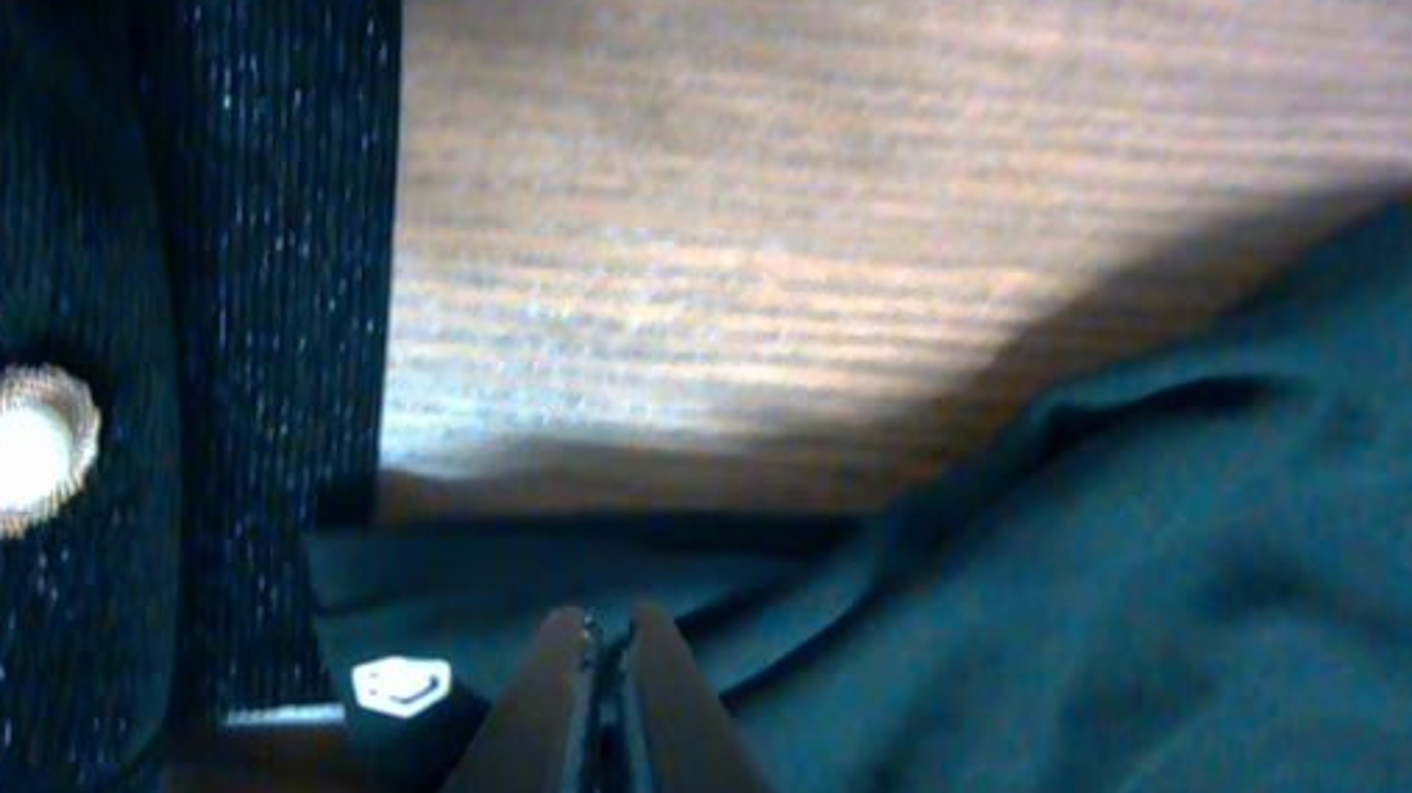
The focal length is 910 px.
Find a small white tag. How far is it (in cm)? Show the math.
Location: (402, 685)
Endpoints: (355, 687), (449, 687)
Size in pixels = 449 − 355 = 94 px
Real size ≈ 1.9 cm
Distance = focal length × real size / size in pixels = 910 × 1.9 / 94 = 18.4 cm
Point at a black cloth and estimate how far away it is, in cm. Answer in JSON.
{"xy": [62, 173], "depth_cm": 11.9}
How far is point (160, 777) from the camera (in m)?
0.152
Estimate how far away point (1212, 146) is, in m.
0.199
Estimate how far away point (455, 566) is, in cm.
18.1
